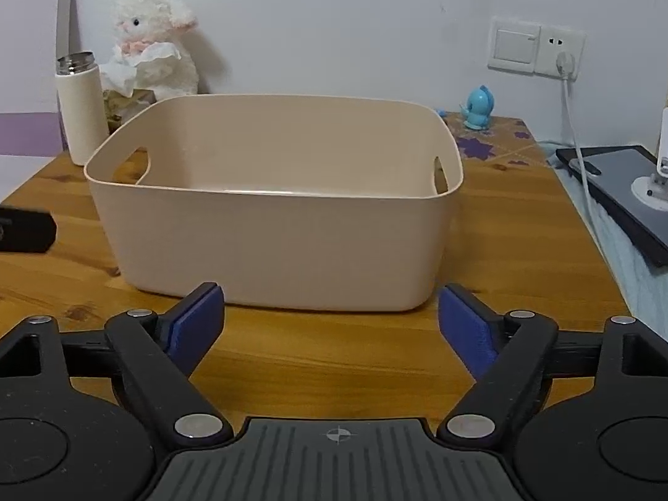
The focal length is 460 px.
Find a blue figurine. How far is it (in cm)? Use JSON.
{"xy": [479, 106], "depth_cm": 68.7}
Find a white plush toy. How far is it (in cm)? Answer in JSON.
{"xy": [149, 58], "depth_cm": 65.5}
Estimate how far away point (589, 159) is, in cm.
69.4
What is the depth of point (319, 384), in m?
0.30
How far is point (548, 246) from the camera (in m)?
0.44
